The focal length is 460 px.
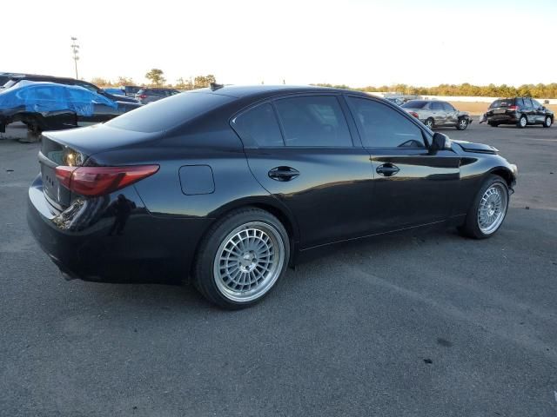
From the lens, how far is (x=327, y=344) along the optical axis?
2957 millimetres

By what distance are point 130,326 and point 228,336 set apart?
26.7 inches

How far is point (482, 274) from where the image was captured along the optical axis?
4180 mm

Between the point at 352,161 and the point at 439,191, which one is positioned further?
the point at 439,191

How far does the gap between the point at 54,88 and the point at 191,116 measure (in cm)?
1090

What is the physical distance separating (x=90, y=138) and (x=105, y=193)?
0.61 m

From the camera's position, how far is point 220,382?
2.54m

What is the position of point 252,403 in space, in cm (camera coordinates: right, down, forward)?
(-13, 102, 238)

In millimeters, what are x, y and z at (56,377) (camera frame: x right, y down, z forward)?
(-1224, 932, 2523)

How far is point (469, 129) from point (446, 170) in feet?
67.7

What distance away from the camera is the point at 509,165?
5.29m

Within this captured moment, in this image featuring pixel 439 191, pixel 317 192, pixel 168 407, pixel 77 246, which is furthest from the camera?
pixel 439 191

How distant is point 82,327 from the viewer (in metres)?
3.05

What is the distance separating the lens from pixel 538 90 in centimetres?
6644

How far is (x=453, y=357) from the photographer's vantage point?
2861mm

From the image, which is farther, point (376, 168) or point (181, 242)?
point (376, 168)

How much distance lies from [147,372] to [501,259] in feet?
11.9

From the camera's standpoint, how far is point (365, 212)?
4.00 m

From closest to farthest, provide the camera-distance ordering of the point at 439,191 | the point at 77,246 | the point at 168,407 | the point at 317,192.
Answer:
the point at 168,407, the point at 77,246, the point at 317,192, the point at 439,191

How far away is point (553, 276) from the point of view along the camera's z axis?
165 inches

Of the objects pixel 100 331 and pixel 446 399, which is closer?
pixel 446 399

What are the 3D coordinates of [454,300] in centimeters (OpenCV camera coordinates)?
(140, 73, 365)

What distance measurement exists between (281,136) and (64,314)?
203 centimetres
